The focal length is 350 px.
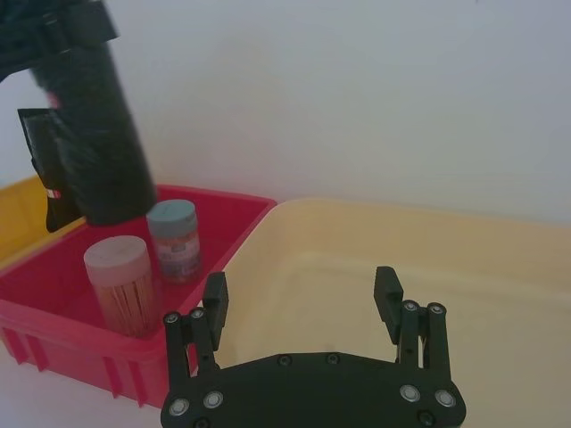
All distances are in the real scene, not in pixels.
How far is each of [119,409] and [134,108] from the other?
363 millimetres

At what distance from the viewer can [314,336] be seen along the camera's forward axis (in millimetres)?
322

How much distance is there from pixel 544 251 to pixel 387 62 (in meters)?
0.247

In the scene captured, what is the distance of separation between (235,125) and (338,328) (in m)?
0.267

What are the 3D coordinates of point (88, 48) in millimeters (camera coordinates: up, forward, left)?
(80, 168, 96)

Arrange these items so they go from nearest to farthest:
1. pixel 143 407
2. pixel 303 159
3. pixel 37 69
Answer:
pixel 37 69
pixel 143 407
pixel 303 159

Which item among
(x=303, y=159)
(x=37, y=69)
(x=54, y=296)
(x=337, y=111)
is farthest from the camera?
(x=303, y=159)

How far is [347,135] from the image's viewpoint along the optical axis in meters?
0.397

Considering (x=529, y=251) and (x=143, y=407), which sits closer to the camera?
(x=143, y=407)

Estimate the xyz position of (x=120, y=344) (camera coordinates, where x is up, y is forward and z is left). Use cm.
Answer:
(-8.3, 22.1, 10.6)

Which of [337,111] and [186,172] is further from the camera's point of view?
[186,172]

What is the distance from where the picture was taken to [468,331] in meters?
0.320

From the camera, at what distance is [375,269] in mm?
402

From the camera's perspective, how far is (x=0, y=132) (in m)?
0.556

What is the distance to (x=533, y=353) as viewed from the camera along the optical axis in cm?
29.8

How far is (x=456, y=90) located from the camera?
34.3 cm

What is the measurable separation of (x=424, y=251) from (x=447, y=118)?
0.144 metres

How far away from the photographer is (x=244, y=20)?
0.373 meters

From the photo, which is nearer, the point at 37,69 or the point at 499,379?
the point at 37,69

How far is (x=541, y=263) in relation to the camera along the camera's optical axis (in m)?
0.355

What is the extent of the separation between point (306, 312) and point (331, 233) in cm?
10.3

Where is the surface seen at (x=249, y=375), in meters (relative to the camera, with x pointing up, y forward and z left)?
(-0.052, 0.112, 0.012)

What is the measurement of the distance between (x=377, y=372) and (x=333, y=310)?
0.243m
